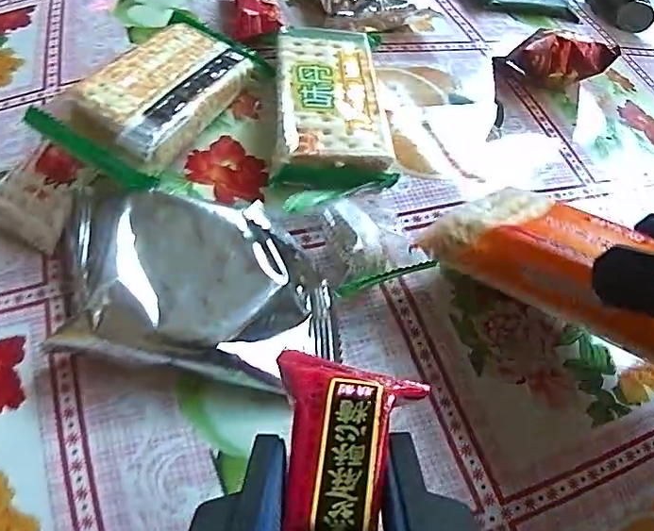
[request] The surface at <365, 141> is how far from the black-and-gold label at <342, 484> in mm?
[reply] around 159 millimetres
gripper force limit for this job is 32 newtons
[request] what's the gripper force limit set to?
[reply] the gripper force limit is 32 newtons.
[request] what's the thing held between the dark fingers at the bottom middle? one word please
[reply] candy
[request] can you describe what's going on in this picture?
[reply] a gripper is holding a small red wrapped item with a dark label at the bottom of the view. around it are a shiny silver packet, some clear packs with green ends and an orange packet, all spread over a patterned cloth. another dark gripper tip reaches in from the right by the orange packet.
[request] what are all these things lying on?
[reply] a floral tablecloth
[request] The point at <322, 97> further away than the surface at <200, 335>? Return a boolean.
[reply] true
